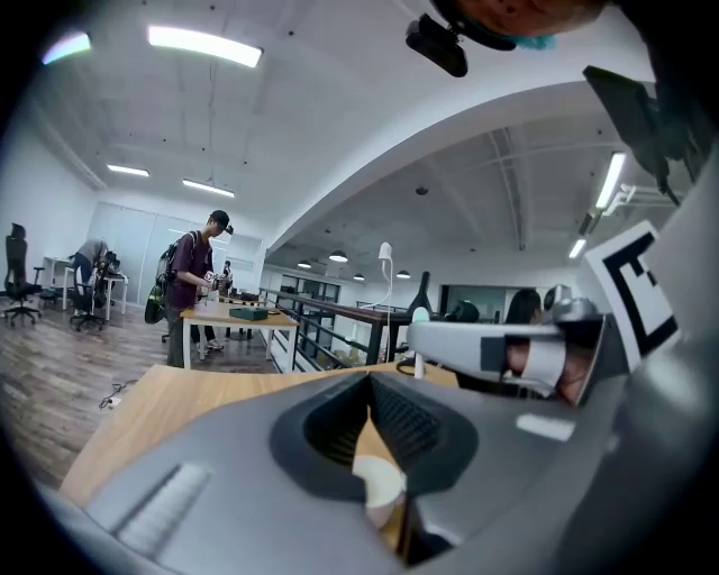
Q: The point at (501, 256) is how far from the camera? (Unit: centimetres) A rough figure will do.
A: 416 centimetres, roughly.
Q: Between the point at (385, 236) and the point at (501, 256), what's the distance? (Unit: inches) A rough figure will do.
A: Approximately 140 inches.
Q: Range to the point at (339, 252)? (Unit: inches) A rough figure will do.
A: Approximately 166 inches.
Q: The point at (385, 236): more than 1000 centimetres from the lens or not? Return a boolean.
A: False
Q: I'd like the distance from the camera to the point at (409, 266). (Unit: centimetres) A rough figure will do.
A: I'd estimate 557 centimetres.
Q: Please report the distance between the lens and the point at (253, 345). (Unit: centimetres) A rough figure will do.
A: 241 centimetres from the camera.
